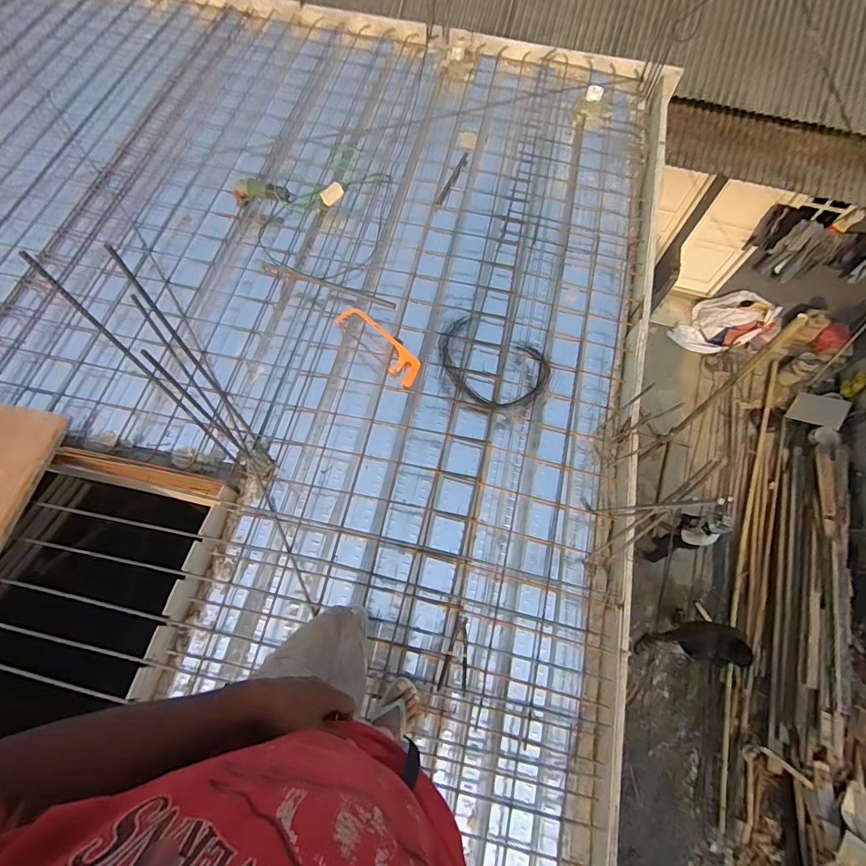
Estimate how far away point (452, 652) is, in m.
1.383
